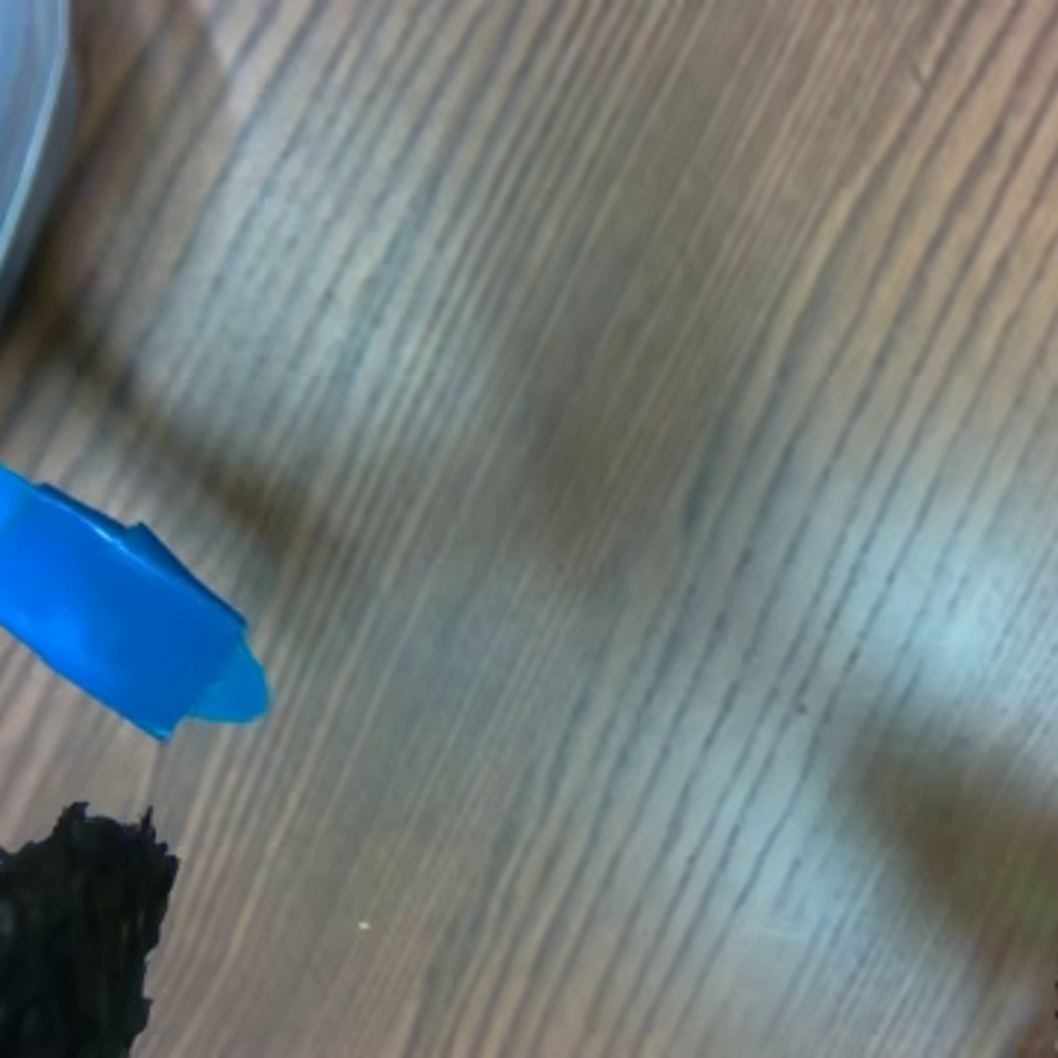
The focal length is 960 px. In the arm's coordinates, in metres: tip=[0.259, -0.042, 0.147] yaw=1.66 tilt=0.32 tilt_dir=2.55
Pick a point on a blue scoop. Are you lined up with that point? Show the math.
Blue scoop: pixel (69, 574)
Spot straight below the gripper: (511, 550)
Offset right in the image ≈ -0.075 m
Offset up in the image ≈ 0.016 m, ignoring height (the point only appears below the landing spot because of the viewpoint)
Image right, in the arm's axes = (cos(yaw), sin(yaw)) = (cos(1.66), sin(1.66)) = (-0.089, 0.996)
Image up, in the arm's axes = (-sin(yaw), cos(yaw)) = (-0.996, -0.089)
Move = offset right × image right + offset up × image up = -0.075 × (-0.089, 0.996) + 0.016 × (-0.996, -0.089) = (-0.009, -0.076) m
New position = tip + move = (0.259, -0.042) + (-0.009, -0.076) = (0.250, -0.118) m
Length of the move = √((-0.009)² + (-0.076)²) = 0.077 m
Lined up (within 0.02 m)? 0.077 ≥ 0.02, so no
